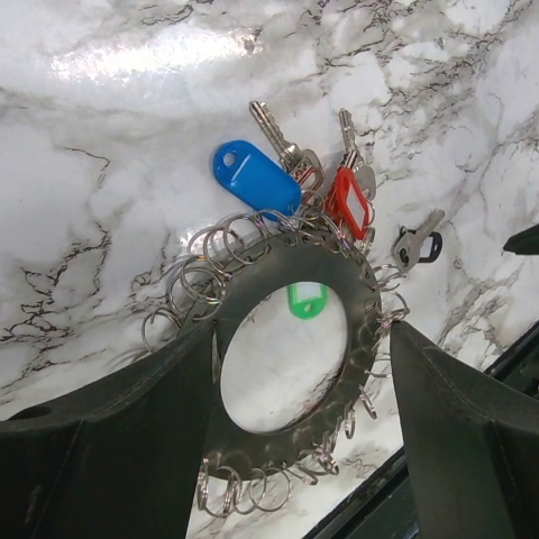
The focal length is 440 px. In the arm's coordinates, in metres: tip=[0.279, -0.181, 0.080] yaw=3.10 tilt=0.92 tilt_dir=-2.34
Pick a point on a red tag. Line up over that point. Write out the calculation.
Red tag: pixel (346, 202)
Going straight down, the gripper lands at: (217, 292)
Offset right in the picture: about 0.067 m
Offset up in the picture: about 0.037 m
Picture right, in the arm's axes = (cos(yaw), sin(yaw)) = (cos(3.10), sin(3.10)) = (-0.999, 0.042)
Picture up, in the arm's axes = (-sin(yaw), cos(yaw)) = (-0.042, -0.999)
Move = offset right * picture right + offset up * picture up = 0.067 * (-0.999, 0.042) + 0.037 * (-0.042, -0.999) = (-0.068, -0.034) m
Target = tip + move = (0.279, -0.181) + (-0.068, -0.034) = (0.211, -0.215) m
Distance to move = sqrt((-0.068)^2 + (-0.034)^2) = 0.076 m
Lined up already (within 0.02 m)? 0.076 >= 0.02, so no
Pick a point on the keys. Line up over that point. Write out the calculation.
Keys: pixel (270, 121)
Going straight down, the gripper lands at: (217, 292)
Offset right in the picture: about 0.032 m
Offset up in the picture: about 0.074 m
Picture right, in the arm's axes = (cos(yaw), sin(yaw)) = (cos(3.10), sin(3.10)) = (-0.999, 0.042)
Picture up, in the arm's axes = (-sin(yaw), cos(yaw)) = (-0.042, -0.999)
Move = offset right * picture right + offset up * picture up = 0.032 * (-0.999, 0.042) + 0.074 * (-0.042, -0.999) = (-0.035, -0.073) m
Target = tip + move = (0.279, -0.181) + (-0.035, -0.073) = (0.244, -0.254) m
Distance to move = sqrt((-0.035)^2 + (-0.073)^2) = 0.081 m
Lined up already (within 0.02 m)? 0.081 >= 0.02, so no
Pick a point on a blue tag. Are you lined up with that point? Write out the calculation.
Blue tag: pixel (255, 177)
Going straight down, the gripper lands at: (217, 292)
Offset right in the picture: about 0.021 m
Offset up in the picture: about 0.049 m
Picture right, in the arm's axes = (cos(yaw), sin(yaw)) = (cos(3.10), sin(3.10)) = (-0.999, 0.042)
Picture up, in the arm's axes = (-sin(yaw), cos(yaw)) = (-0.042, -0.999)
Move = offset right * picture right + offset up * picture up = 0.021 * (-0.999, 0.042) + 0.049 * (-0.042, -0.999) = (-0.023, -0.048) m
Target = tip + move = (0.279, -0.181) + (-0.023, -0.048) = (0.256, -0.229) m
Distance to move = sqrt((-0.023)^2 + (-0.048)^2) = 0.053 m
Lined up (within 0.02 m)? 0.053 >= 0.02, so no
